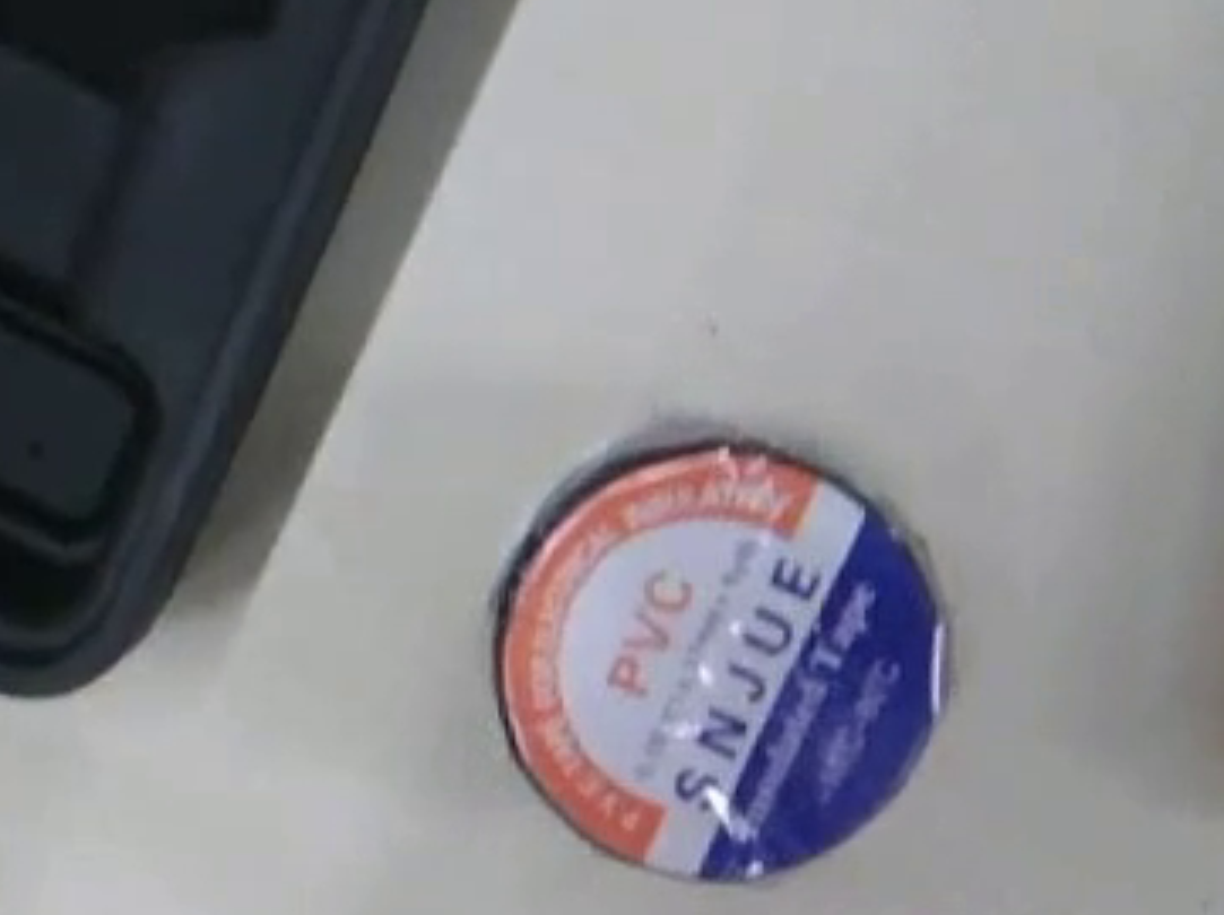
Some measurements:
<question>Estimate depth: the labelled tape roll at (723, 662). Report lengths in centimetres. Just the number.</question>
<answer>19.8</answer>
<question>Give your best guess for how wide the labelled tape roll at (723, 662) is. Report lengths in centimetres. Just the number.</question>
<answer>5.2</answer>
